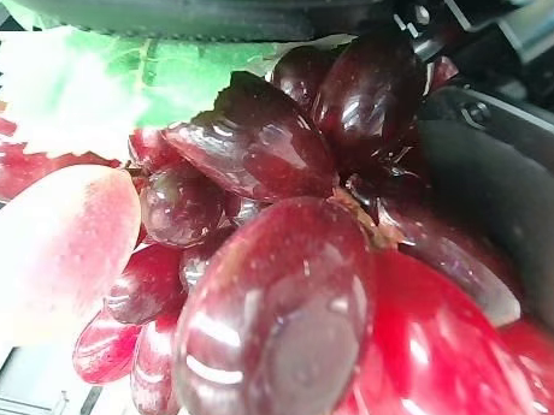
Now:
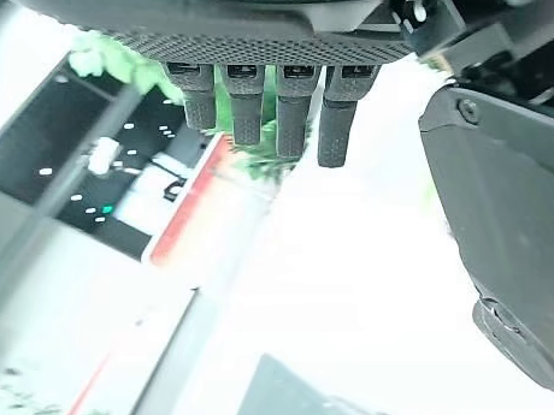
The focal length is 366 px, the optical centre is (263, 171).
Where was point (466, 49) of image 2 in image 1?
on the gripper
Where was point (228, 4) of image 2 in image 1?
on the gripper
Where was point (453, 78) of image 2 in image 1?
on the gripper
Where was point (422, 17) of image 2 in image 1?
on the gripper
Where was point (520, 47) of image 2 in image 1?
on the gripper
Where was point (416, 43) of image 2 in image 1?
on the gripper
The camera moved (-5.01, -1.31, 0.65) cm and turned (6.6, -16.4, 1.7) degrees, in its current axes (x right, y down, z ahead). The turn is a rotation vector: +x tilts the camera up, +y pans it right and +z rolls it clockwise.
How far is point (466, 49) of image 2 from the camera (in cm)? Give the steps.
Match in image 1: it moves with the camera, so can't triangulate
Depth by eye ≈ 6.0 cm
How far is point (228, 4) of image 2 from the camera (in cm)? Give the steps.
Match in image 1: it moves with the camera, so can't triangulate
Depth by eye ≈ 5.4 cm
